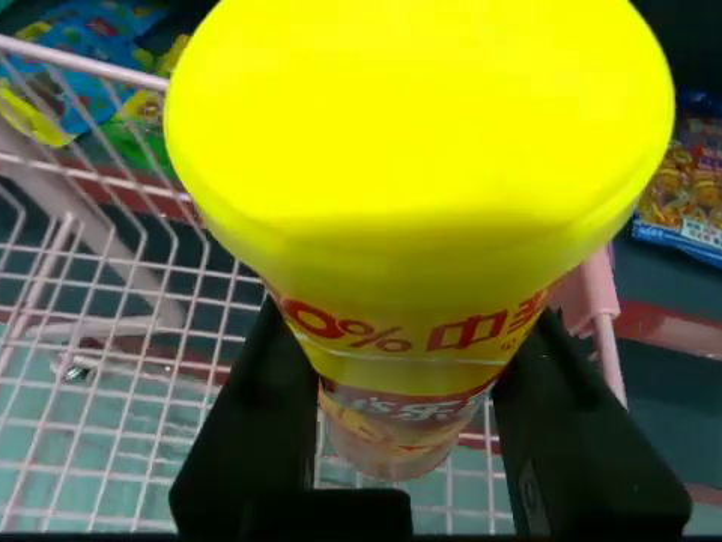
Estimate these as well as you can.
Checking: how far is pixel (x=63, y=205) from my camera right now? Looks like 365 mm.
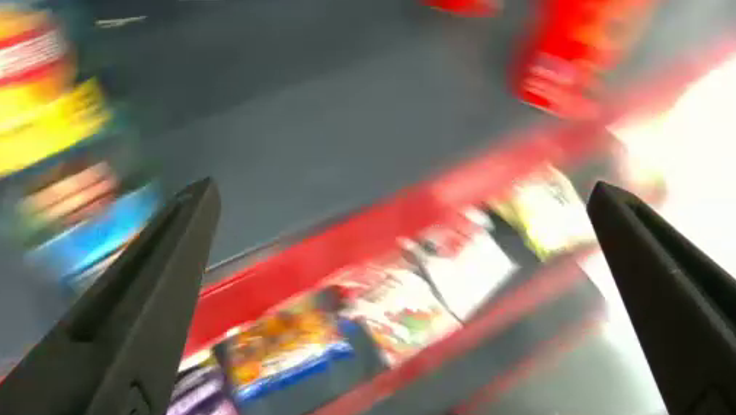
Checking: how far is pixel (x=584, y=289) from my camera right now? Looks like 1177 mm.
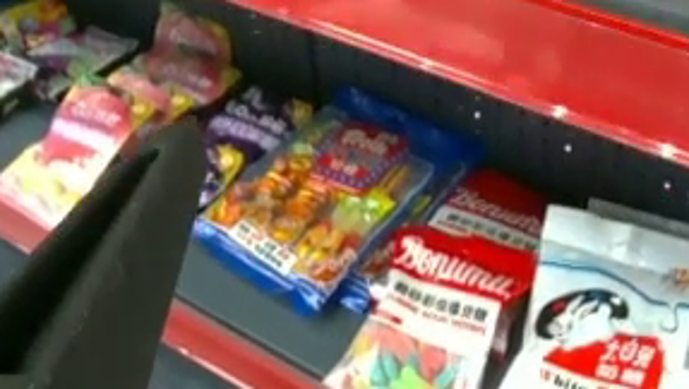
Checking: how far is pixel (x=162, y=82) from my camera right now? Looks like 917 mm.
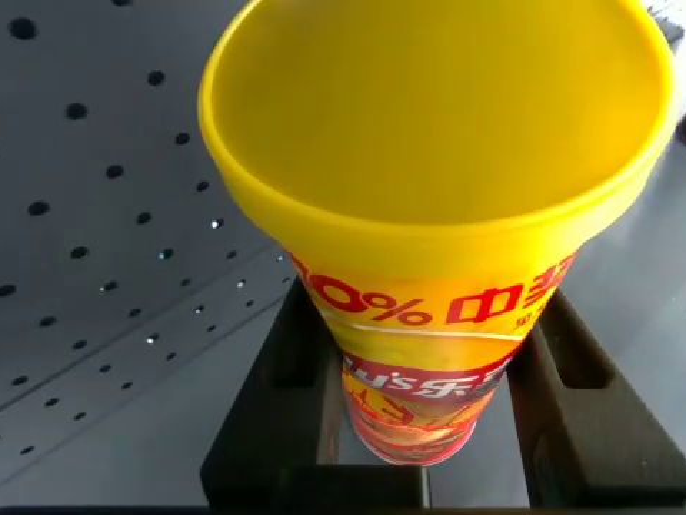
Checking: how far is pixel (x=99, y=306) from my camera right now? Looks like 212 mm.
